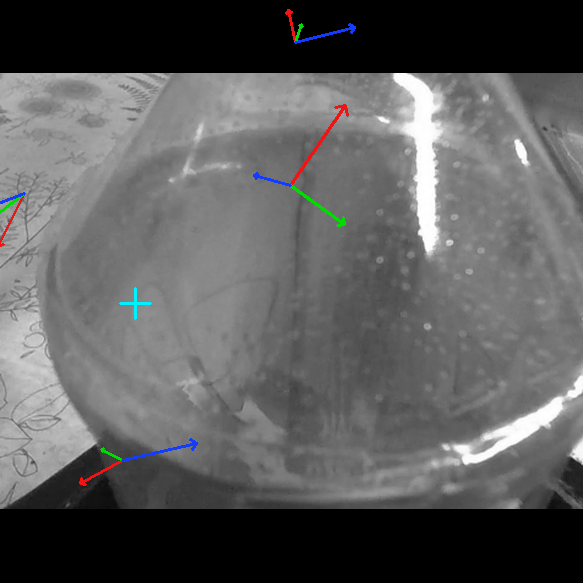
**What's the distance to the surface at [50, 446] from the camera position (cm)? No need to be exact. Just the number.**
17

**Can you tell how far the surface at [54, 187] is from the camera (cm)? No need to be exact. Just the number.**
28

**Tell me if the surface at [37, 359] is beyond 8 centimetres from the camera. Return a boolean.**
True

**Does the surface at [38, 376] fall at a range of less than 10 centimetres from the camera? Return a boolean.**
False

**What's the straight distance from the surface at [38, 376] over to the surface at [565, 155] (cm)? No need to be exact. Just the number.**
52

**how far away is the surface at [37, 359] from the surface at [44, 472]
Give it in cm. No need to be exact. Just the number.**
5

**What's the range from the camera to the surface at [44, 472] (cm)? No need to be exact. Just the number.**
17

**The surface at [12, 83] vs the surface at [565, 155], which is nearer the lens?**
surface at [12, 83]

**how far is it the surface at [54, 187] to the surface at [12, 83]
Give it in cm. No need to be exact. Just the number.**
15

